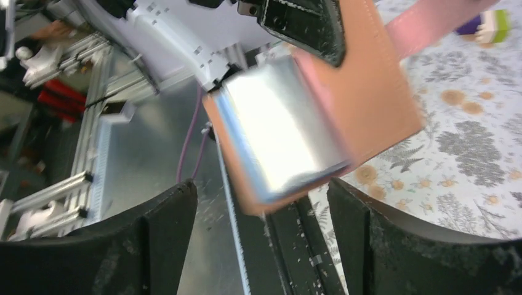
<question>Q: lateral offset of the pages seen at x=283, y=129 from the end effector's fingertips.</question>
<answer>The lateral shift required before the jaws line up with the pages seen at x=283, y=129 is 1.5 centimeters to the right.</answer>
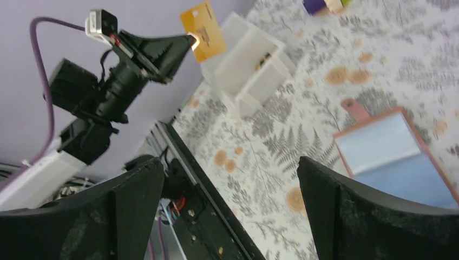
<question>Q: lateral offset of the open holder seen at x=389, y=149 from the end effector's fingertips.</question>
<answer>The lateral shift required before the jaws line up with the open holder seen at x=389, y=149 is 22.3 centimeters to the right.</answer>
